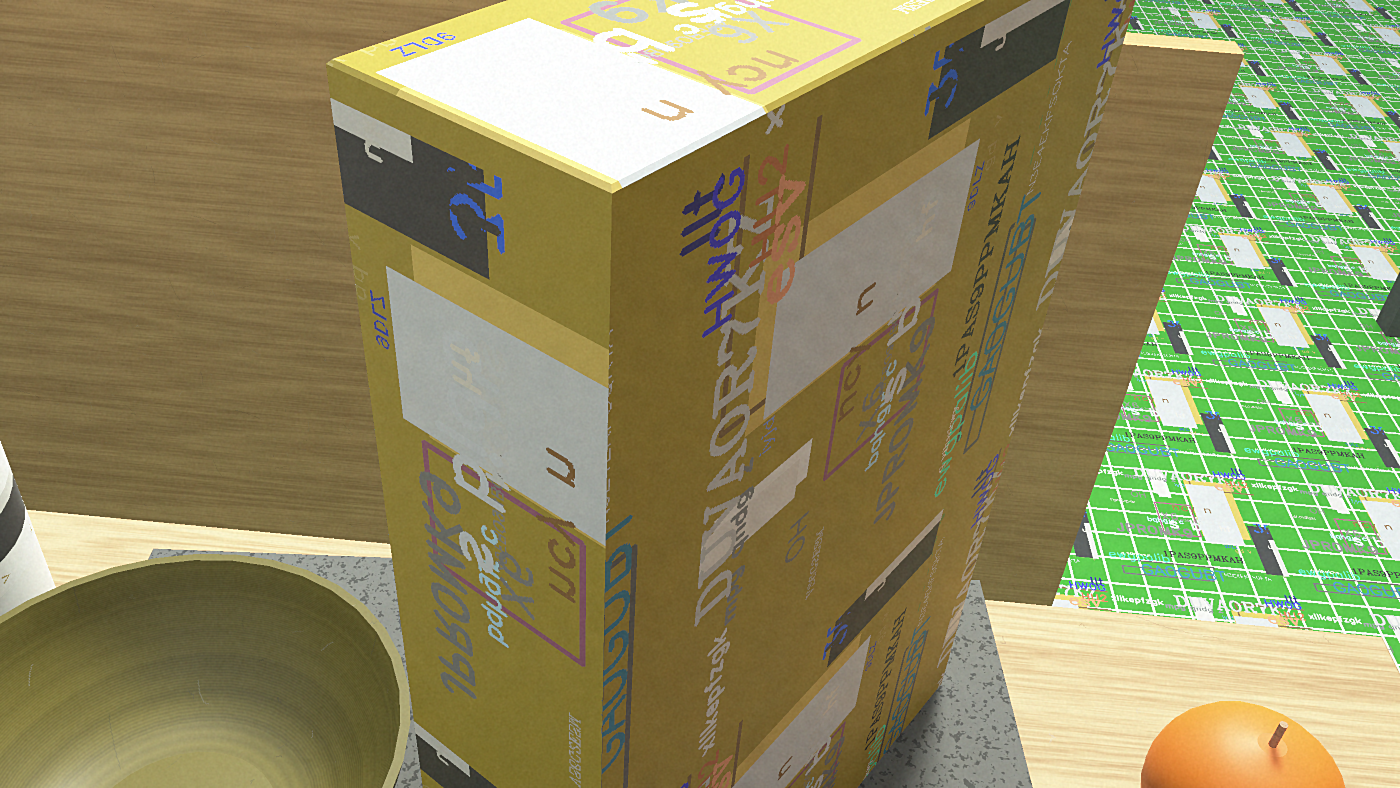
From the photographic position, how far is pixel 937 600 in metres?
0.399

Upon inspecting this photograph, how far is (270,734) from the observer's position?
417 mm

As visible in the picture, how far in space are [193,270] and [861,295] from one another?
0.737 m

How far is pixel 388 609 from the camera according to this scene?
1.551 ft

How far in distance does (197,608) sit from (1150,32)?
3427 millimetres

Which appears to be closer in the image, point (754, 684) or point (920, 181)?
point (920, 181)

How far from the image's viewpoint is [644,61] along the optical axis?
0.634 ft

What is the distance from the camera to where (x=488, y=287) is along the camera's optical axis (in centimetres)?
18.7

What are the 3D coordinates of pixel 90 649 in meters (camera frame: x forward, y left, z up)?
(0.411, 0.207, -0.087)

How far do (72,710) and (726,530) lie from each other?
0.935 ft

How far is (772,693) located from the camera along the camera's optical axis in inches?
11.90

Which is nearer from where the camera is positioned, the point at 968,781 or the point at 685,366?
the point at 685,366

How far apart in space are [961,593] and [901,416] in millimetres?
152

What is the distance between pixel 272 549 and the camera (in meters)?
0.495

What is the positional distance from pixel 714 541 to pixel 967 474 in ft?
0.489

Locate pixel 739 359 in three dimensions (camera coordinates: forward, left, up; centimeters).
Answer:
(21.0, -0.7, 0.6)

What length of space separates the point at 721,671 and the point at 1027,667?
24.1 centimetres

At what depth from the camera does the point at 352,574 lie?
19.14 inches

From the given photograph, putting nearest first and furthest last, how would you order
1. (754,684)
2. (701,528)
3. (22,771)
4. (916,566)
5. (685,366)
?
(685,366)
(701,528)
(754,684)
(916,566)
(22,771)

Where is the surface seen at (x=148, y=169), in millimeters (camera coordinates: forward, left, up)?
(814, 370, 151)

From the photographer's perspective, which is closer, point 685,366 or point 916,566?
point 685,366

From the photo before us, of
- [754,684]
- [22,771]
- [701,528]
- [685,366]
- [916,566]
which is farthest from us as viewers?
[22,771]

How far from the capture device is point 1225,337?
2.158m
